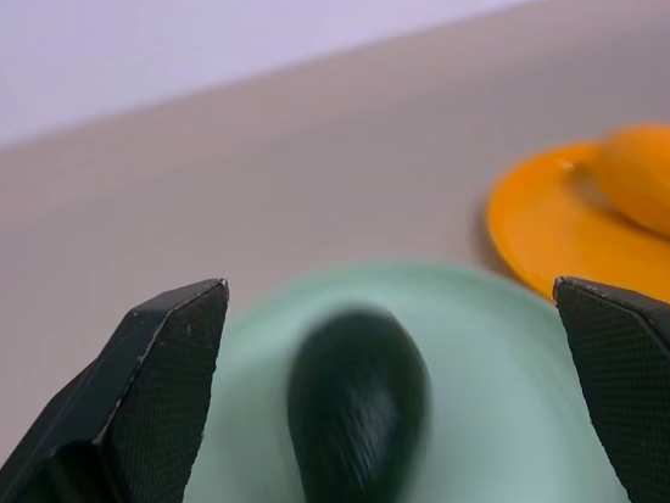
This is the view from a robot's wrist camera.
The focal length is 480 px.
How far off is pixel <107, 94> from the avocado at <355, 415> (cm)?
50.4 cm
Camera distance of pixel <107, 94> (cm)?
53.0 cm
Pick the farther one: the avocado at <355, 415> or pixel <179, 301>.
the avocado at <355, 415>
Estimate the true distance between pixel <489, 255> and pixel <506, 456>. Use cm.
13.1 cm
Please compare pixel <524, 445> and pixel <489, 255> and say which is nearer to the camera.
pixel <524, 445>
